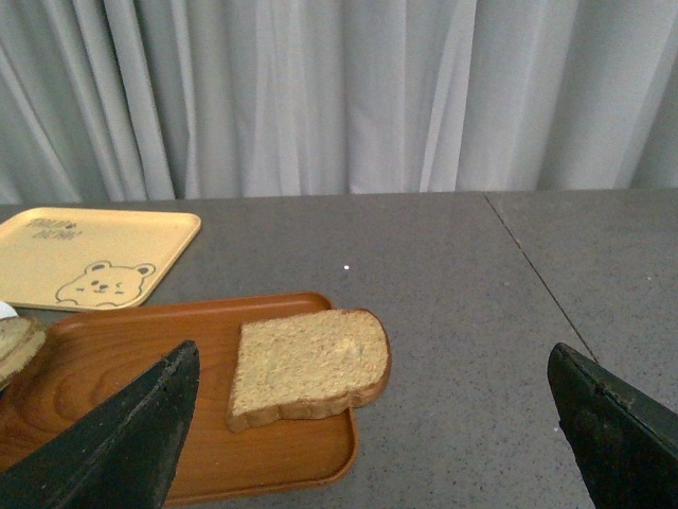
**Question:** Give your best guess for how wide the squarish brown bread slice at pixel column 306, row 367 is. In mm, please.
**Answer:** 139 mm

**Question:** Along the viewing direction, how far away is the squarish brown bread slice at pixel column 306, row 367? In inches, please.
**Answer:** 14.6 in

